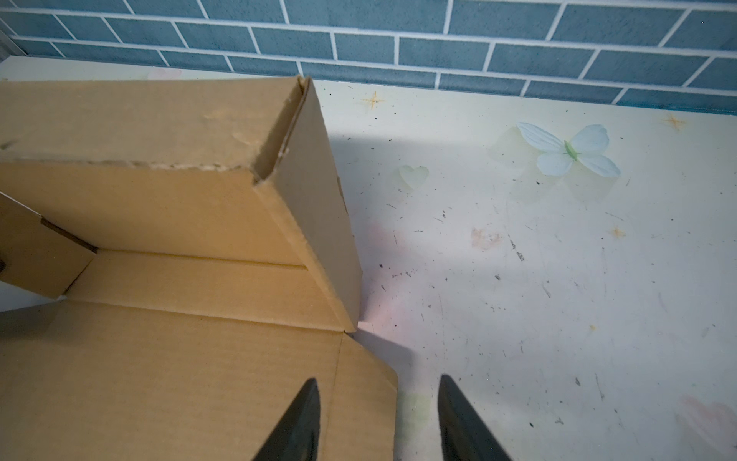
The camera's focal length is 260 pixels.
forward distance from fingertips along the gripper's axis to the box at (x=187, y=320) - 0.106 m
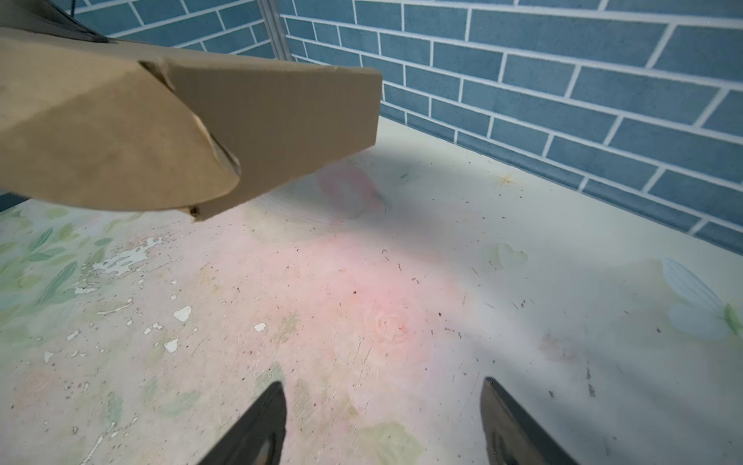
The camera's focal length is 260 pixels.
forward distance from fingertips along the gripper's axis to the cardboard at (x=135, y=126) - 0.018 m
